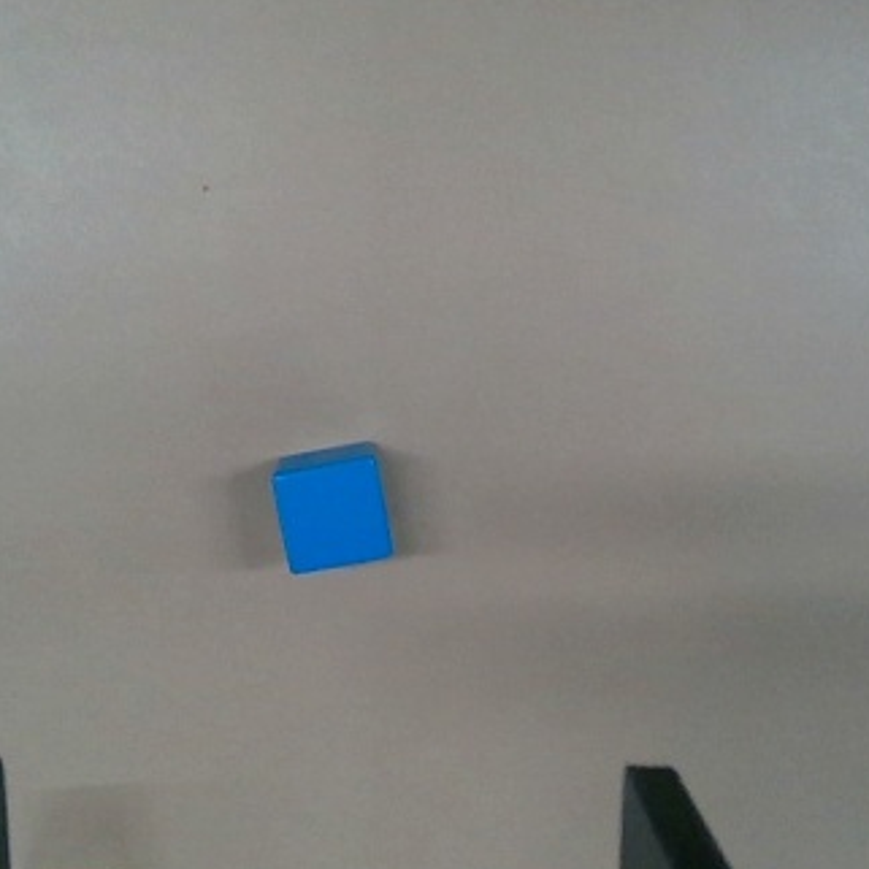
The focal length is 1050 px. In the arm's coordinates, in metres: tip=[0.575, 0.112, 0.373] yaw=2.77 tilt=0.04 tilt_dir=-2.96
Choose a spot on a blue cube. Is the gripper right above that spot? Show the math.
Blue cube: pixel (334, 510)
Spot straight below the gripper: (338, 472)
Error right in the picture ≈ -0.003 m
Error up in the picture ≈ -0.018 m
Picture right, in the arm's axes = (cos(yaw), sin(yaw)) = (cos(2.77), sin(2.77)) = (-0.932, 0.363)
Picture up, in the arm's axes = (-sin(yaw), cos(yaw)) = (-0.363, -0.932)
Move = error right × picture right + error up × picture up = -0.003 × (-0.932, 0.363) + (-0.018) × (-0.363, -0.932) = (0.009, 0.016) m
Goal = tip + move = (0.575, 0.112) + (0.009, 0.016) = (0.584, 0.128) m
Distance to move = √(0.009² + 0.016²) = 0.018 m
Lined up (within 0.02 m)? 0.018 < 0.02, so yes
